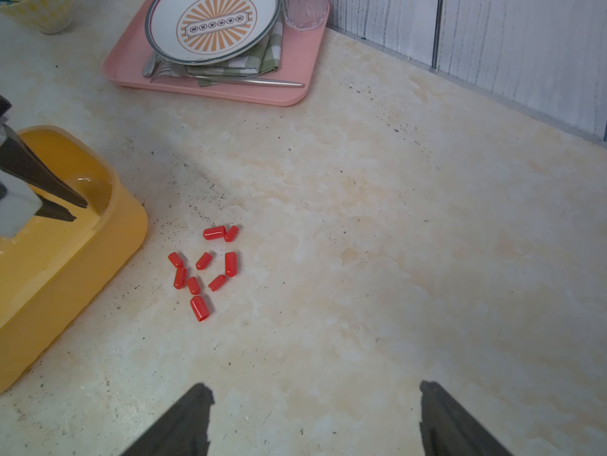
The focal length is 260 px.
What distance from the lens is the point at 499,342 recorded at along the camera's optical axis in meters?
0.223

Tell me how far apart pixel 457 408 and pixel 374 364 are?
0.551ft

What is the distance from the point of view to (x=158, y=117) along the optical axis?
0.365 meters

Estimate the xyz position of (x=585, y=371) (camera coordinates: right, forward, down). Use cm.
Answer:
(25.2, 20.7, 11.9)

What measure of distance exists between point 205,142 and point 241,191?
88 millimetres

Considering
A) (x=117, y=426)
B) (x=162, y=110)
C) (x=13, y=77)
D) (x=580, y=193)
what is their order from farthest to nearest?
1. (x=13, y=77)
2. (x=162, y=110)
3. (x=580, y=193)
4. (x=117, y=426)

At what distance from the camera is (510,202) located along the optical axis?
27.6cm

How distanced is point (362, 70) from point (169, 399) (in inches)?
17.06

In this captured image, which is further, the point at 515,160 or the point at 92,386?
the point at 515,160

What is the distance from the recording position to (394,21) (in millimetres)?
374

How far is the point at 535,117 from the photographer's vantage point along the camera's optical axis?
0.322 meters

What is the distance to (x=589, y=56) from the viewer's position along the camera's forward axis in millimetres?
271

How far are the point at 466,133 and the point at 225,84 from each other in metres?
0.329

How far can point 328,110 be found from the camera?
1.138ft

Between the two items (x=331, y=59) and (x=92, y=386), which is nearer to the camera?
(x=92, y=386)

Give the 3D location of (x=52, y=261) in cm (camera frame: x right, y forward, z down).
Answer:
(-27.0, 29.1, 3.4)

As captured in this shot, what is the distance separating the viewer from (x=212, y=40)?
1.261 feet

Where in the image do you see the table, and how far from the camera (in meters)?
(391, 236), 0.272 meters
